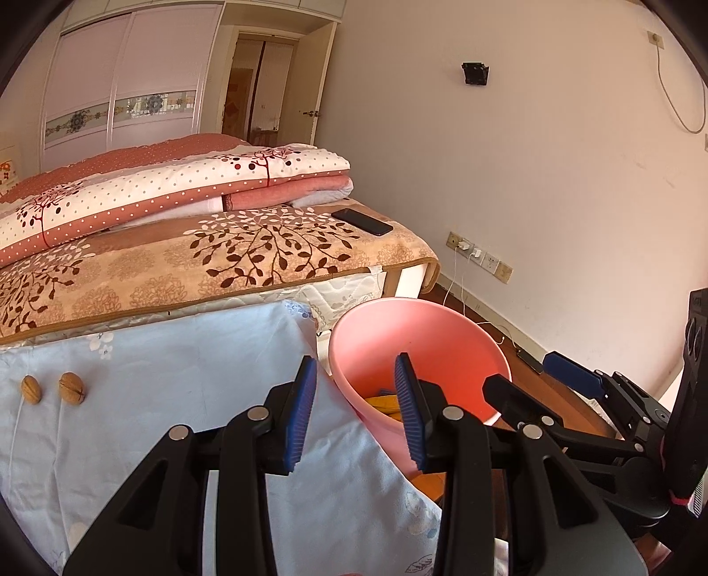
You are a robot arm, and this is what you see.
Which is closer to where the photo was taken from, the point at 140,419 or the point at 374,146?
[1] the point at 374,146
[2] the point at 140,419
-> [2]
What's the distance from my viewpoint to the point at 488,96?
[1] 102 cm
[2] 186 cm
[3] 336 cm
-> [1]
In terms of distance from the camera, does the point at 354,497 exceed the point at 215,170?
[1] No
[2] Yes
-> [1]
What's the camera depth reading for the point at 346,405?
[1] 25 cm
[2] 15 cm
[3] 9 cm
-> [1]
Tell me if the point at 323,87 is beyond 400 cm from the camera.
[1] Yes
[2] No
-> [2]
Distance, the point at 488,96 to the point at 215,170?
[1] 135 cm
[2] 622 cm
[3] 290 cm
[4] 63 cm
-> [1]
